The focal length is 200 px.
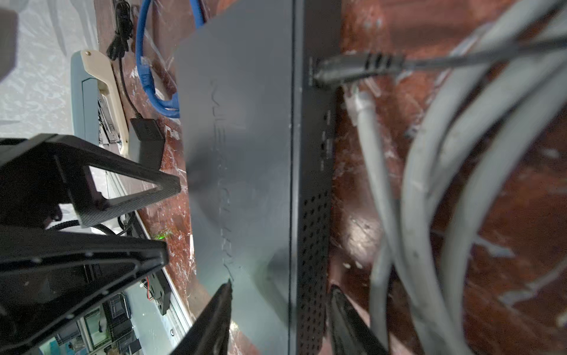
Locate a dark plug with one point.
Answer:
(353,67)

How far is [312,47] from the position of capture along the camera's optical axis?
66mm

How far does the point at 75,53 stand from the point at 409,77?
0.44 metres

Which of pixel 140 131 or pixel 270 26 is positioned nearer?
pixel 270 26

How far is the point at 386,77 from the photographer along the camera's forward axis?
72 millimetres

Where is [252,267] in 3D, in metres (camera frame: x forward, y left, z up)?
(0.101, 0.012, -0.042)

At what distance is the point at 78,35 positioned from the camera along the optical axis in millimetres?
385

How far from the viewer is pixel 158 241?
10.7 centimetres

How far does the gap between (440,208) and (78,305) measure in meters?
0.16

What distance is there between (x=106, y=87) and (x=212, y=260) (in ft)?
1.14

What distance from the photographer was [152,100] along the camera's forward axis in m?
0.19

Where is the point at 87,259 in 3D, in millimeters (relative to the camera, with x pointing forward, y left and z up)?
(89, 85, -34)

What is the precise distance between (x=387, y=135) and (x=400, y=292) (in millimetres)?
60

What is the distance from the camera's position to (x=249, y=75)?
0.08 meters

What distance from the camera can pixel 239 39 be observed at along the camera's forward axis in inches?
3.20

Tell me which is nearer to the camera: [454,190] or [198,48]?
[454,190]

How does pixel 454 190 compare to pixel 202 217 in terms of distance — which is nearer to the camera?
pixel 454 190

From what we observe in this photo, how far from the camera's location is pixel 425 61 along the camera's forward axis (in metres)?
0.06
